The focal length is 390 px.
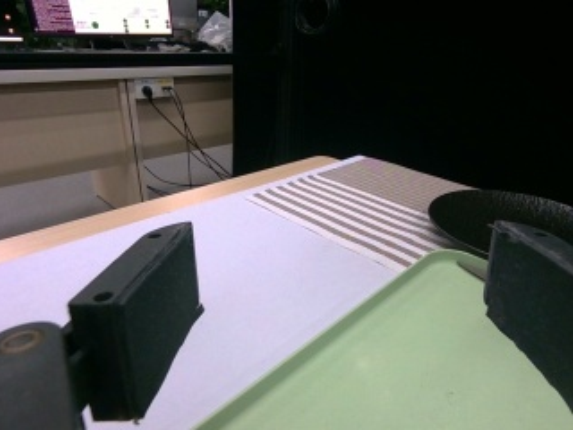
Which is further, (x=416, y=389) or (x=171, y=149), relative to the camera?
(x=171, y=149)

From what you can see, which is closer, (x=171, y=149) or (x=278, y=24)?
(x=278, y=24)

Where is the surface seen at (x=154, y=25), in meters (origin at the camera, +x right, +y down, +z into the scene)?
(-0.659, -0.952, 1.995)

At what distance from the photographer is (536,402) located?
9.51 inches

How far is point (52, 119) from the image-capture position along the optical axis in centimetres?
144.3

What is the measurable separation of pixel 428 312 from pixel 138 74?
60.55 inches

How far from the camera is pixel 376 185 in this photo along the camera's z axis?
0.60 m

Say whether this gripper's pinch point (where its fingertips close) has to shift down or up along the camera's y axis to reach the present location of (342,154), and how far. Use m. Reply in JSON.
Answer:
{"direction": "up", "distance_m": 0.199}

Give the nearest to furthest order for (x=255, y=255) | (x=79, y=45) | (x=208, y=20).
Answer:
(x=255, y=255) < (x=79, y=45) < (x=208, y=20)

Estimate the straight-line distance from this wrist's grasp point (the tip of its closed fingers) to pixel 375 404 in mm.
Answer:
175

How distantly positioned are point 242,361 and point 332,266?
14.8 centimetres

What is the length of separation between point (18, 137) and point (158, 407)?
4.799 ft

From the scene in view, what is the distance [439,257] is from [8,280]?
40.4 cm

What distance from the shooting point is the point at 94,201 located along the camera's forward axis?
219.0 cm

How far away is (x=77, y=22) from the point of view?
1.79 m

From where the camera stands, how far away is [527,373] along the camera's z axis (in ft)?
0.86

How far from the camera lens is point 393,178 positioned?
2.099 ft

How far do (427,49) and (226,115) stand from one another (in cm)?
122.6

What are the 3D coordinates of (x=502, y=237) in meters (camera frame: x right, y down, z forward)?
(0.055, 0.006, 0.095)

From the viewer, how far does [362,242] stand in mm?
435

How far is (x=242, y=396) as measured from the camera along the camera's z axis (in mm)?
236

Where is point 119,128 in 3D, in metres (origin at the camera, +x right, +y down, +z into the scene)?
(-0.679, -0.354, 1.629)

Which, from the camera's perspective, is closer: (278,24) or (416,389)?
(416,389)

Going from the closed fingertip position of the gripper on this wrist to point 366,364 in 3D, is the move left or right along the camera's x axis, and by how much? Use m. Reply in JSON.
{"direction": "right", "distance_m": 0.039}

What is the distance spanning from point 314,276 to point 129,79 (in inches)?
60.72

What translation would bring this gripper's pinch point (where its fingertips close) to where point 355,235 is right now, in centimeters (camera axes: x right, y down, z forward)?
(6.4, 1.7, 34.0)

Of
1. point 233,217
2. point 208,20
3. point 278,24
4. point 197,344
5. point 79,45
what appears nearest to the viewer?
point 197,344
